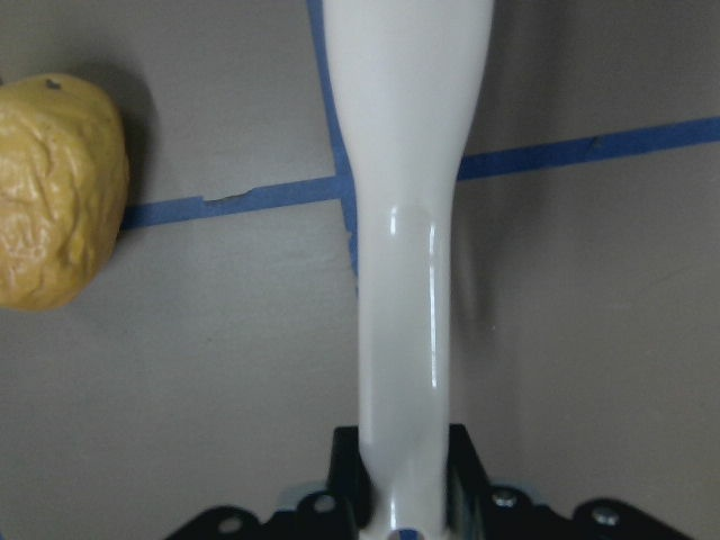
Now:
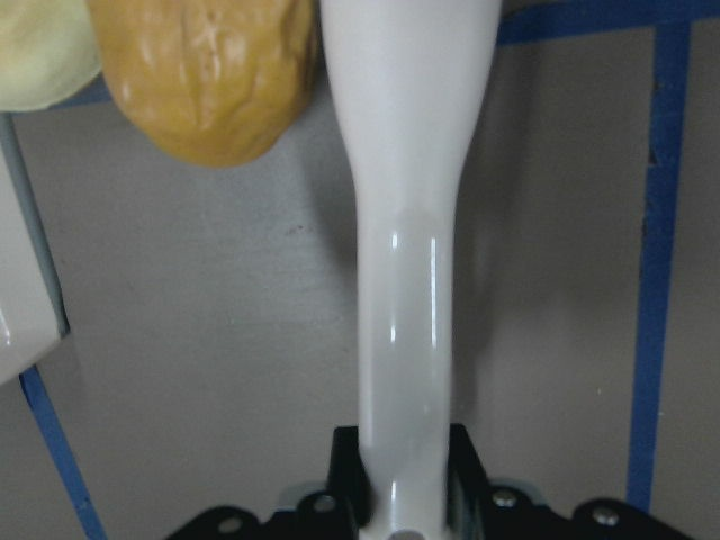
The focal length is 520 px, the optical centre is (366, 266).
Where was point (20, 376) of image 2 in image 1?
out of view
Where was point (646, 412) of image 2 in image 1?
hidden
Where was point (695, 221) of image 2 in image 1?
hidden
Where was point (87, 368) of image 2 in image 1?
out of view
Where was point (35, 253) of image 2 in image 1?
out of view
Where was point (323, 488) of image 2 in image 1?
on the gripper
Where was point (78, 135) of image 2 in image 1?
out of view
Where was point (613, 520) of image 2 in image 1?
on the gripper
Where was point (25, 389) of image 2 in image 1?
out of view
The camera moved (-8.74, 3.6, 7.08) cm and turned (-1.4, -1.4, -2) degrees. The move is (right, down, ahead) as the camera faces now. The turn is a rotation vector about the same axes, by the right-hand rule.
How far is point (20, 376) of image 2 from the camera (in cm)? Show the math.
Same point in image 1: out of view, so can't triangulate
Depth by eye: about 21.0 cm
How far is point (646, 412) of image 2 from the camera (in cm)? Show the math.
Same point in image 1: hidden, so can't triangulate
Depth by eye: about 19.3 cm
